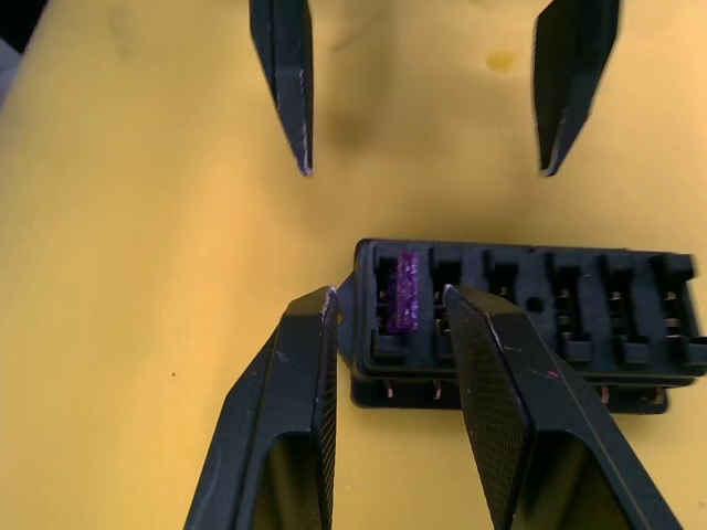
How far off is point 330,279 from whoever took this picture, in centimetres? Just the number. 14.0
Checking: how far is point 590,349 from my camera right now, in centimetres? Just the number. 10.6
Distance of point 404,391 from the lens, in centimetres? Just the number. 12.0
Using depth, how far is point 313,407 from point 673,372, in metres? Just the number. 0.098
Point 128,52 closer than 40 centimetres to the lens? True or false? true
